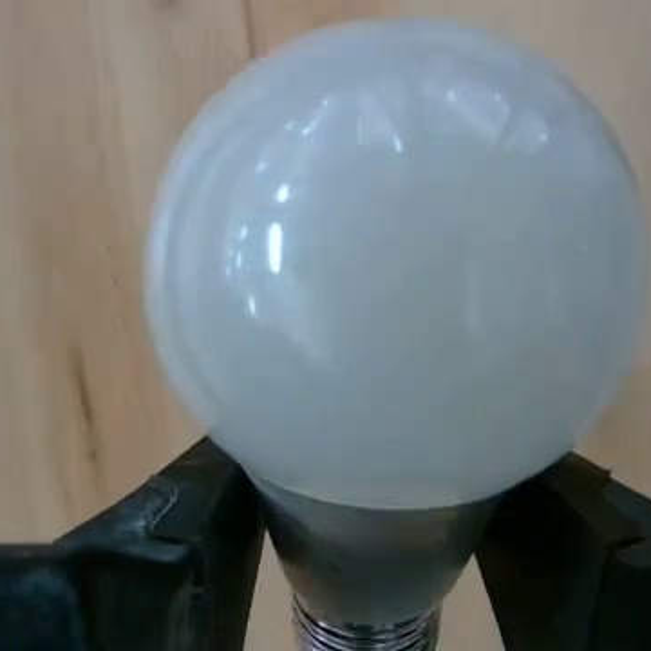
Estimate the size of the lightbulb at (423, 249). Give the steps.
Physical size: about 5.4 cm
Edge pixels: (182, 397), (612, 135)
Size in the image = sqrt((612 - 182)^2 + (397 - 135)^2) = 504 px
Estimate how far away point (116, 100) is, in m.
0.191
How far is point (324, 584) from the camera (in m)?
0.081
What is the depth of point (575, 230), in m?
0.058
